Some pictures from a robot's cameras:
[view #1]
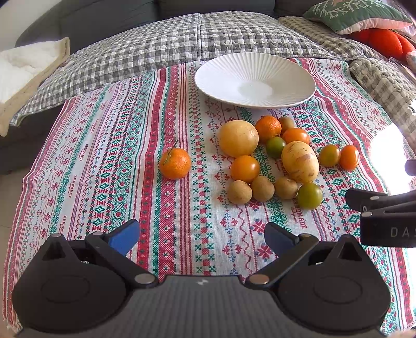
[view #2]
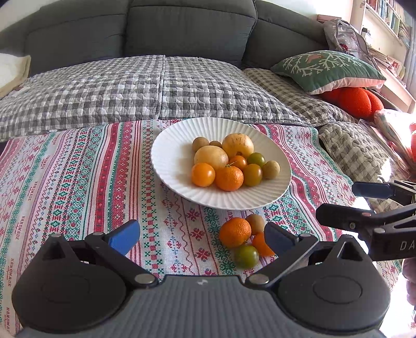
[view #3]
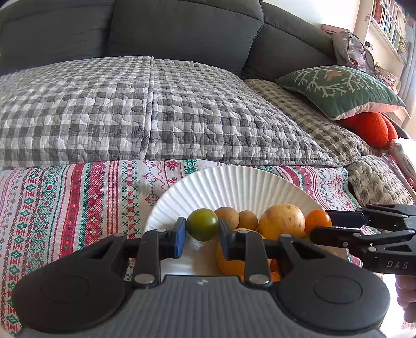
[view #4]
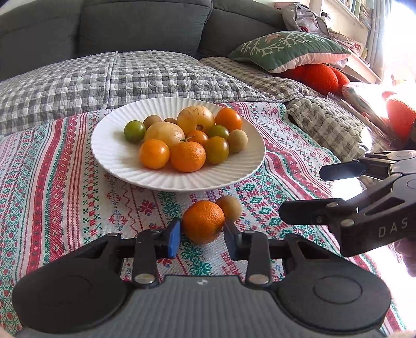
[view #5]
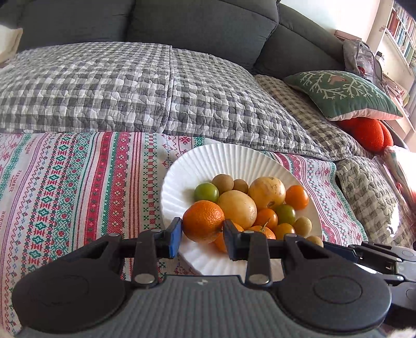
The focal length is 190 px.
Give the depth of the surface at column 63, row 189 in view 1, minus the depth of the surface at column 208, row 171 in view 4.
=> 0.049 m
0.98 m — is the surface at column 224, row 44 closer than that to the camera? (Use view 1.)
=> yep
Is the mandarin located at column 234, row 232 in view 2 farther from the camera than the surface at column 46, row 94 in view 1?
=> nope
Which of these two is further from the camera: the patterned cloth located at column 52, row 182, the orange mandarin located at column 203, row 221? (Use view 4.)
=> the patterned cloth
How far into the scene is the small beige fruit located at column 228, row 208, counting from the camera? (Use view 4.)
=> 0.172 m
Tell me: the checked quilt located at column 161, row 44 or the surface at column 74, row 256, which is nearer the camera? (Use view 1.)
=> the surface at column 74, row 256
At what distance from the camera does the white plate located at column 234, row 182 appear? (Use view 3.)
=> 0.217 m
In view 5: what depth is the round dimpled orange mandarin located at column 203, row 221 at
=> 0.143 m
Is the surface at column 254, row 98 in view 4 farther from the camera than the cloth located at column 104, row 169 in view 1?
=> yep
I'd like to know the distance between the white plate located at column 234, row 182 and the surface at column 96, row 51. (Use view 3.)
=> 0.700 m
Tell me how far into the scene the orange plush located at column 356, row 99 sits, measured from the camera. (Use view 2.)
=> 0.469 m
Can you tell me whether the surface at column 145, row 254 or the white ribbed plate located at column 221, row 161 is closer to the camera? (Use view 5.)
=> the surface at column 145, row 254
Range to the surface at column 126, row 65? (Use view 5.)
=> 0.338 m
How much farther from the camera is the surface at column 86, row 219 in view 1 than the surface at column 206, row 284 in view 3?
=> 0.160 m
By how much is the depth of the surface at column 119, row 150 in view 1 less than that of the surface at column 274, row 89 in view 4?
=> 0.159 m
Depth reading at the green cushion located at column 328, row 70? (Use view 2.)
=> 0.447 m
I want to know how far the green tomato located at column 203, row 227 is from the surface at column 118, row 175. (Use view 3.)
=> 0.128 m
